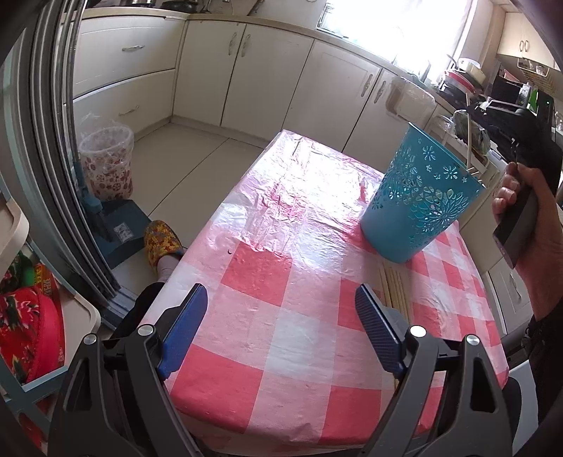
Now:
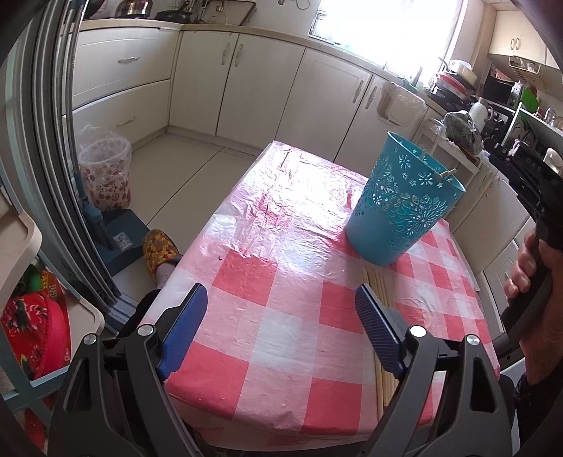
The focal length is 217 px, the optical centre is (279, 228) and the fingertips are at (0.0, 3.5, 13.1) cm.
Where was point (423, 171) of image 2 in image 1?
[448, 164]
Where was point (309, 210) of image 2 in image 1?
[323, 202]
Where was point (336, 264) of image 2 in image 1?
[353, 260]
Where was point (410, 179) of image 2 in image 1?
[435, 172]
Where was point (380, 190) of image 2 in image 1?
[401, 182]
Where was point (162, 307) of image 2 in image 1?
[162, 306]
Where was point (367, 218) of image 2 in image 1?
[386, 212]
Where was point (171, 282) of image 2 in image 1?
[174, 278]
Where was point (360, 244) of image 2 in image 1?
[377, 239]
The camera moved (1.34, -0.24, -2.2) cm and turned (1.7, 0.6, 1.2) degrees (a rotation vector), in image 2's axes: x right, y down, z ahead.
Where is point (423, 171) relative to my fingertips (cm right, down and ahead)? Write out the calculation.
Same point in image 1: (448, 164)
Lens distortion: too large to triangulate
Depth by eye: about 18.5 cm
Right of the camera: about 15.0 cm
Down from the camera: about -6.0 cm
Offset = (right, down, depth) - fingertips = (15.0, -6.0, 18.5) - (0.0, 3.5, 13.1) = (15.0, -9.5, 5.4) cm
Between the fingers? no
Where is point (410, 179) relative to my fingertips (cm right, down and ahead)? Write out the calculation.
Same point in image 1: (435, 172)
Lens distortion: too large to triangulate
Depth by eye: about 20.0 cm
Right of the camera: about 14.2 cm
Down from the camera: about -5.3 cm
Offset = (right, down, depth) - fingertips = (14.2, -5.3, 20.0) - (0.0, 3.5, 13.1) = (14.2, -8.8, 6.9) cm
Between the fingers? no
